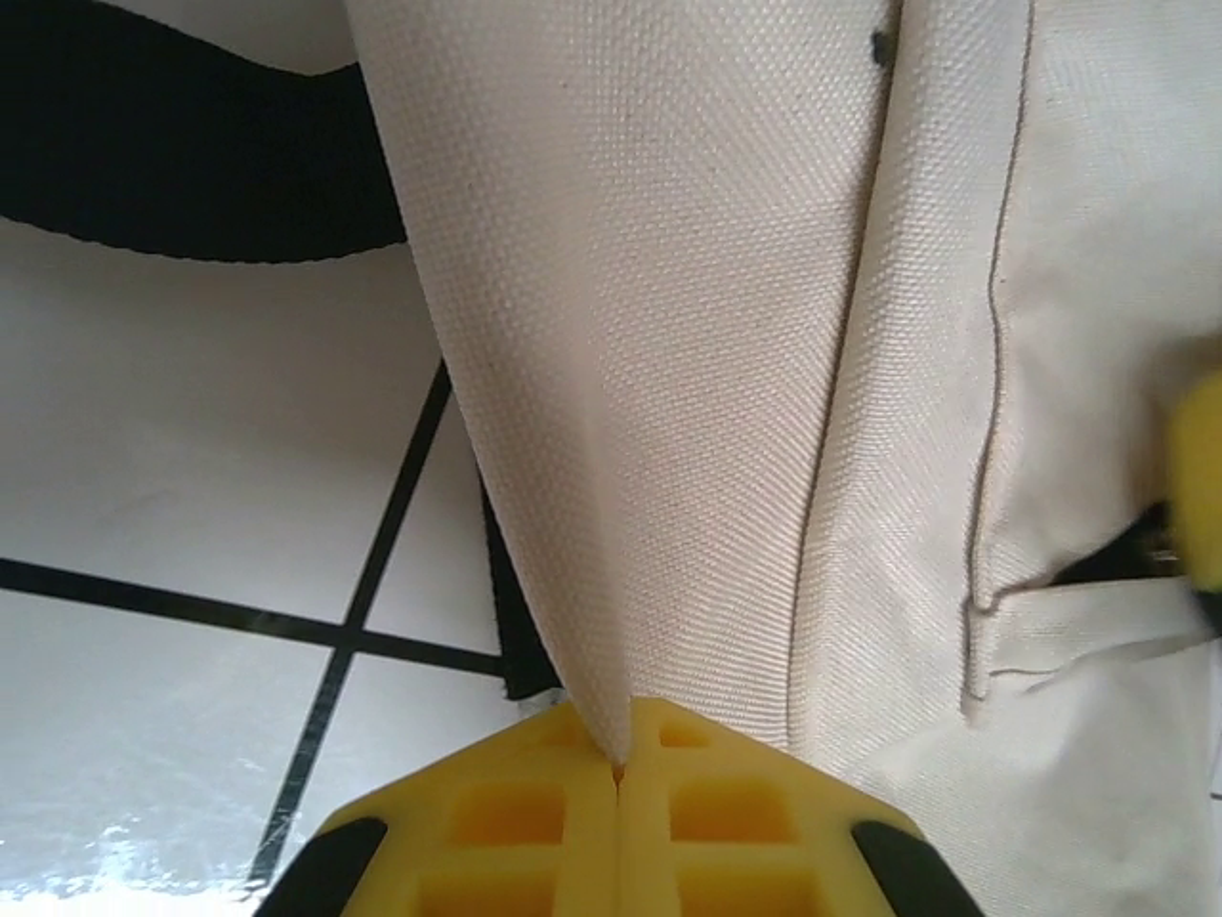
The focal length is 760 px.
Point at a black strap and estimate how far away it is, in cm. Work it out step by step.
Position in the image: (149, 142)
Edge pixels: (177, 257), (215, 47)
Apparent size = √((215 − 177)² + (257 − 47)²) = 213 px
True size ≈ 2.9 cm
Distance = focal length × true size / apparent size = 760 × 2.9 / 213 = 10.3 cm
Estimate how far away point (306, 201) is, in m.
0.114
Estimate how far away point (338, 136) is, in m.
0.114
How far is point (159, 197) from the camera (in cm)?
10.3
